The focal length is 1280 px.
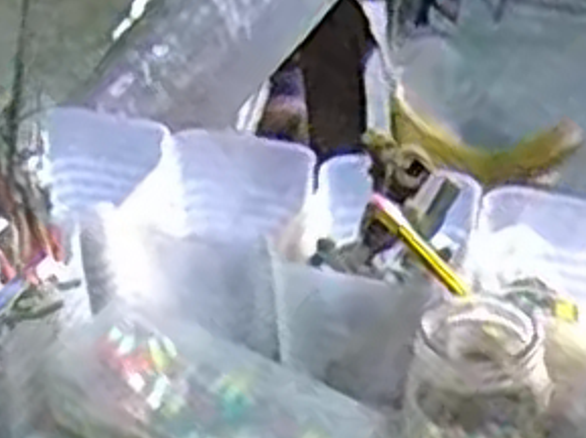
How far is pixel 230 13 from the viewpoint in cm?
96.3

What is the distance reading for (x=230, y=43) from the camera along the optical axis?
96.4cm

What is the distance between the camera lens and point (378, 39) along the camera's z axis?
4.100 feet

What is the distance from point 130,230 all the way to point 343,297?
0.430 ft

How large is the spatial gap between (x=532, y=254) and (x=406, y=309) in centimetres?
10.5

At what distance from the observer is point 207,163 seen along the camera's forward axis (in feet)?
2.388

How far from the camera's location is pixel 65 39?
841 mm

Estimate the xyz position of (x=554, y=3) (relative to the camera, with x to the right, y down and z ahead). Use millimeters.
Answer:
(414, -342, 2043)

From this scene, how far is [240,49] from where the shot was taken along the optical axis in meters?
0.978

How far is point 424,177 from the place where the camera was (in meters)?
0.651

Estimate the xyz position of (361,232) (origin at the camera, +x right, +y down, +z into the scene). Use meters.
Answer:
(0.035, 0.007, 0.661)

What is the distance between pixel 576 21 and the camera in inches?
79.34

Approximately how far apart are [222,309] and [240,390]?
5.6 centimetres

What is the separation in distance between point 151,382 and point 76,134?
0.204 m

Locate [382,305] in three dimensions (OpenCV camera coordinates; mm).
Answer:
(40, 39, 582)

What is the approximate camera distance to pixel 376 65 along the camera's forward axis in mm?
1281

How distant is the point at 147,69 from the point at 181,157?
0.585ft

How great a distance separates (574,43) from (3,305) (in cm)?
155.3
